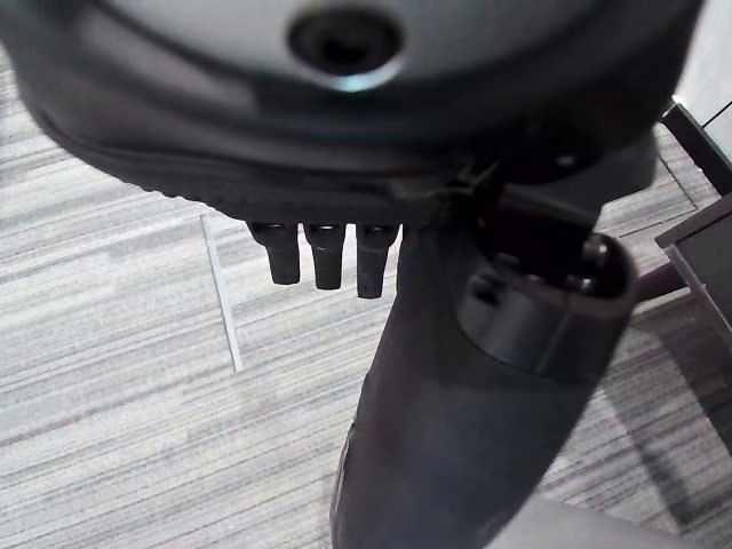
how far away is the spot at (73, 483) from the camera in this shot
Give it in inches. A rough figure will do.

About 20in

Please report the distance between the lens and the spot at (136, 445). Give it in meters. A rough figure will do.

About 0.53m

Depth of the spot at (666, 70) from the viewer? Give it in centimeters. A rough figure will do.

About 4cm

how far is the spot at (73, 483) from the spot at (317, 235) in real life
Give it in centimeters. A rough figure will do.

About 66cm

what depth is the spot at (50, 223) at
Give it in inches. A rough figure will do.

About 27in

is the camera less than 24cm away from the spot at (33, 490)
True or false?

False

